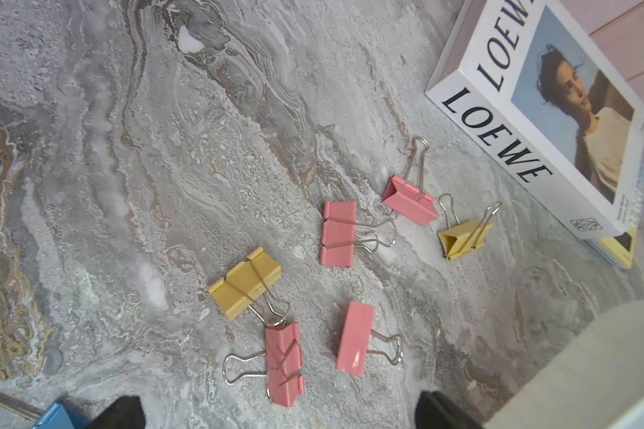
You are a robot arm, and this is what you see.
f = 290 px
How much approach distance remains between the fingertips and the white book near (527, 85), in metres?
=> 0.262 metres.
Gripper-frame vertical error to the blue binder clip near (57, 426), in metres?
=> 0.079 metres down.
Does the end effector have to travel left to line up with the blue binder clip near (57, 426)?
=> Yes.
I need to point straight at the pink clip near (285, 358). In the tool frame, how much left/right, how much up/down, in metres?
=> 0.004 metres right; 0.072 metres down.
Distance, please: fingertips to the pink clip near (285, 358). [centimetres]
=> 11.0 centimetres.
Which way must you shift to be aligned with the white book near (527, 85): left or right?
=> Right.
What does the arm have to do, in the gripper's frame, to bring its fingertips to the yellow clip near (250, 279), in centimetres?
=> 2.1 centimetres left; 3.0 centimetres down; 11.2 centimetres forward.
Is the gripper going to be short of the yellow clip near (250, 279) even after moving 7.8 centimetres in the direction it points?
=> Yes.
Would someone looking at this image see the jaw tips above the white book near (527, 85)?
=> No.
